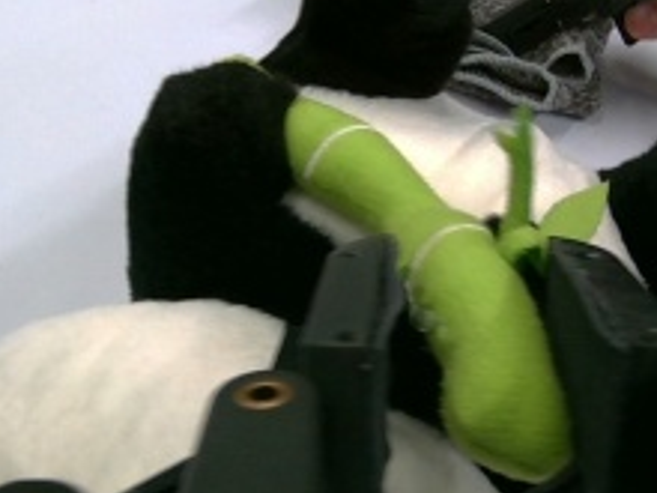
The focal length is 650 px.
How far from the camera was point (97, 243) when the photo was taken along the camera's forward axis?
24.9 cm

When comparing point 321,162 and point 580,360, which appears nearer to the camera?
point 580,360

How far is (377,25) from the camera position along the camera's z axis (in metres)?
0.180

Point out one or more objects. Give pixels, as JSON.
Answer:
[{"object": "green bamboo stalk", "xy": [482, 303]}]

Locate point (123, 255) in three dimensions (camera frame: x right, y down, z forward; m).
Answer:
(-0.073, 0.003, 0.247)

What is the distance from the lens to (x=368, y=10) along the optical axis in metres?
0.179

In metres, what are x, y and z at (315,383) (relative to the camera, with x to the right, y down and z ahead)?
(-0.001, 0.015, 0.073)

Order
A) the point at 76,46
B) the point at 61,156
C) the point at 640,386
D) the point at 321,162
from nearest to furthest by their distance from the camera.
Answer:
the point at 640,386
the point at 321,162
the point at 61,156
the point at 76,46

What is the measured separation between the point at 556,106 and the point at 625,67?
0.279 ft

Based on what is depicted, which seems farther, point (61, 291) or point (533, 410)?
point (61, 291)

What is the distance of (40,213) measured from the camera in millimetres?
253

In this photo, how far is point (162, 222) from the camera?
0.155 meters

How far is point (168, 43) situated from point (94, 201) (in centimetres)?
10.5

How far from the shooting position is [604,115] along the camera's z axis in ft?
1.135

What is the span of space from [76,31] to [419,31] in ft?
0.674

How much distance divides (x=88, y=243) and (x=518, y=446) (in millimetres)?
200

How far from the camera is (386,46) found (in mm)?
182

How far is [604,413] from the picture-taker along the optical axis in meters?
0.072
